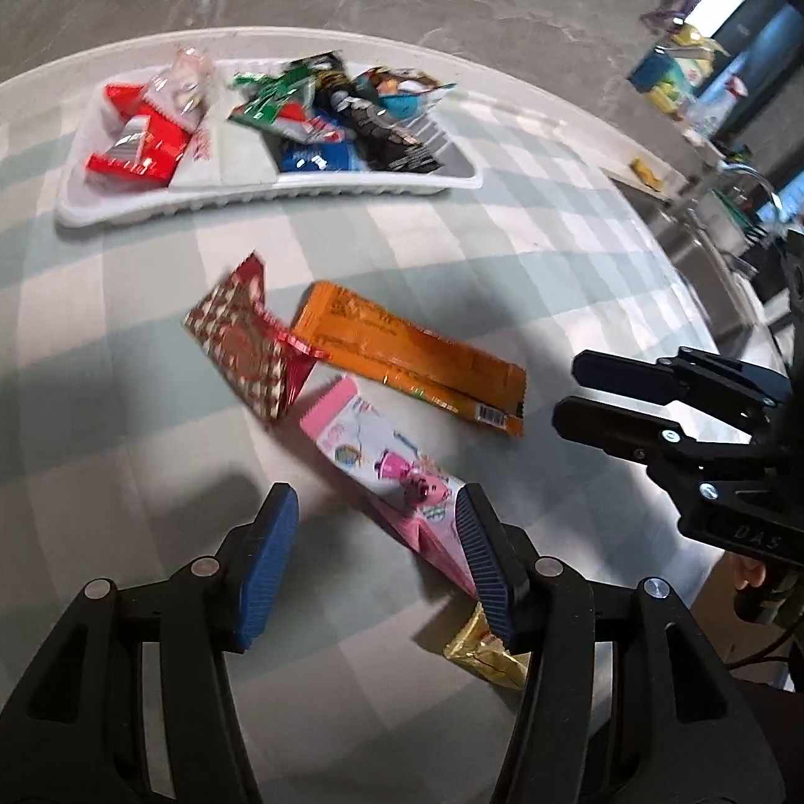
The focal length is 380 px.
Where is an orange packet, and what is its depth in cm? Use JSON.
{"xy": [364, 339], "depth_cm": 17.1}
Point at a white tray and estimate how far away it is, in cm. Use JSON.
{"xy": [89, 199], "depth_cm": 15.0}
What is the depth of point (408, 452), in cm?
14.8
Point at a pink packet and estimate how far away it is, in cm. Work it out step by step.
Pixel: (412, 492)
Edges: (381, 514), (433, 462)
Span in pixels = √((433 - 381)² + (514 - 462)²) = 74 px
Real span ≈ 2.9 cm
Distance = focal length · real span / span in pixels = 380 · 2.9 / 74 = 14.9 cm
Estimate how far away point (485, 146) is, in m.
0.32
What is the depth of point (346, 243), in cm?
20.3
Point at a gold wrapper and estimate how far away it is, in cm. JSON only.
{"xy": [474, 649], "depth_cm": 13.4}
